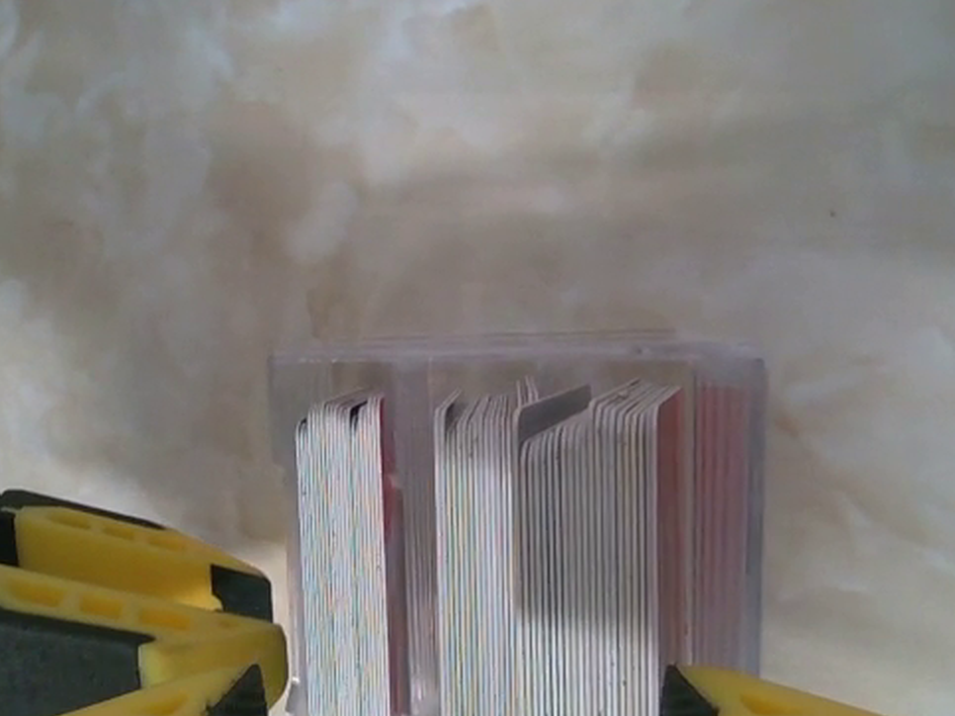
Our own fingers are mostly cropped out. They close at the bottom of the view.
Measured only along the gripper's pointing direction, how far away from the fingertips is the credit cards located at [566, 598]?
I'd say 2.0 cm.
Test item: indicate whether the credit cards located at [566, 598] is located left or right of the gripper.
It's right for the credit cards located at [566, 598].
